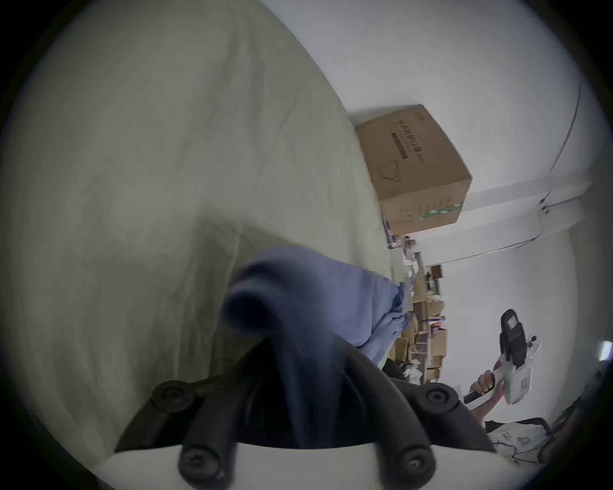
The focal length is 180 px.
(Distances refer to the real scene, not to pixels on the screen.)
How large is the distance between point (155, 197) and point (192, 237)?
0.033 m

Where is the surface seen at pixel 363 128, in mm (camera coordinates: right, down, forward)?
(366, -760, 976)

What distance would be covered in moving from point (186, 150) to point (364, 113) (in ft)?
3.782

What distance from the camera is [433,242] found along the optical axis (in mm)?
2471

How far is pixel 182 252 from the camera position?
8.5 centimetres

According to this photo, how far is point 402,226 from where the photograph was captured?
93.6 cm

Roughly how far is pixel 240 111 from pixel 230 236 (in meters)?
0.135

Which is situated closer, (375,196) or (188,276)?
(188,276)

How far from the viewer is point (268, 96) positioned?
19.3 cm

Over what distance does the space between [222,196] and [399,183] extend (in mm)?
874

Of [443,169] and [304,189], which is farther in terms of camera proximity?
[443,169]

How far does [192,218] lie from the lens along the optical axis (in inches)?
3.67

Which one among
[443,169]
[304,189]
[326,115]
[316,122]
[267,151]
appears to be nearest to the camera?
[267,151]

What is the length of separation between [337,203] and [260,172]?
17.8cm

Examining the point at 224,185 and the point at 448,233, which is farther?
the point at 448,233

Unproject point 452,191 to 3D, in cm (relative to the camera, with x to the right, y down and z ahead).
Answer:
(64.6, -24.2, 61.1)

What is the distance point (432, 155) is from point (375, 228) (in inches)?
23.20

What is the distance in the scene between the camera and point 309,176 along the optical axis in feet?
0.776

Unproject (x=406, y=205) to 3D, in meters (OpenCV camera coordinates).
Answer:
(0.462, -0.187, 0.749)

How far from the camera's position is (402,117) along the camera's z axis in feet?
2.773

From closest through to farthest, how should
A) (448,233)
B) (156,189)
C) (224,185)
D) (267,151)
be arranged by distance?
(156,189)
(224,185)
(267,151)
(448,233)

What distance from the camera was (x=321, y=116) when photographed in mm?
379

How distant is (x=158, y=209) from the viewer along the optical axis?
7.5cm
